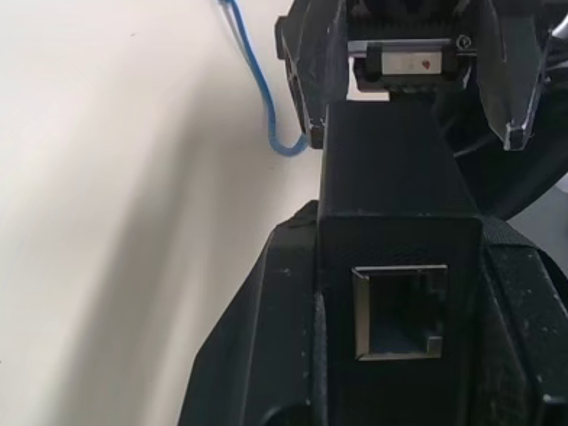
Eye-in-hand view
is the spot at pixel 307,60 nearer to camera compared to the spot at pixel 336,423 nope
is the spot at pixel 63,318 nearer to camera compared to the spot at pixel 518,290 nope
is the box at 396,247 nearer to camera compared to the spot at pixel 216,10 yep
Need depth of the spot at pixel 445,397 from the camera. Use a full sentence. Along the camera's viewing axis, the spot at pixel 445,397 is 7.6 centimeters out.
